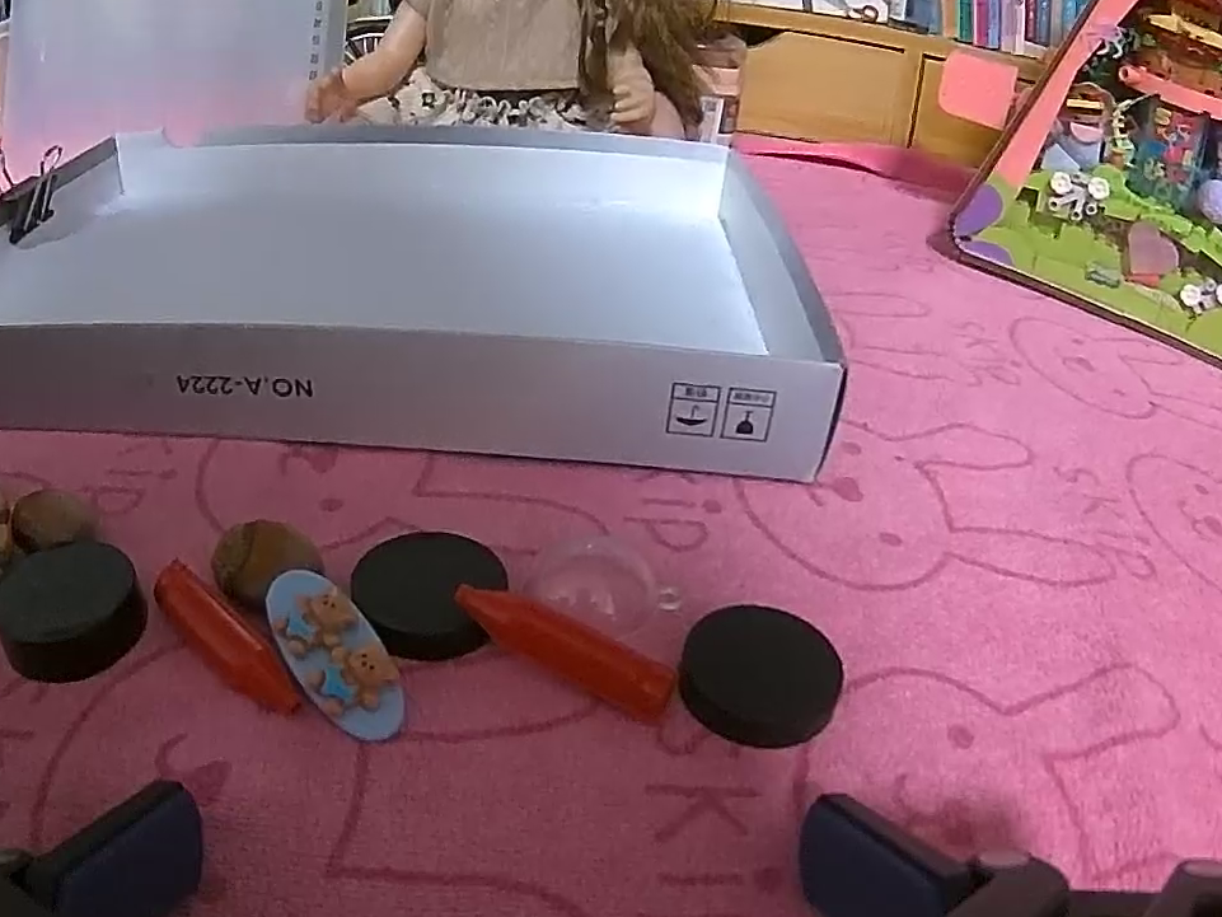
What is the depth value of the bear-print clip near (340, 663)?
Answer:
175 mm
Before I do anything, I need to know how wide the bear-print clip near (340, 663) is.
Answer:
17 mm
How distant is the grey box near (453, 290) from the bear-print clip near (340, 663)?
Answer:
188 mm
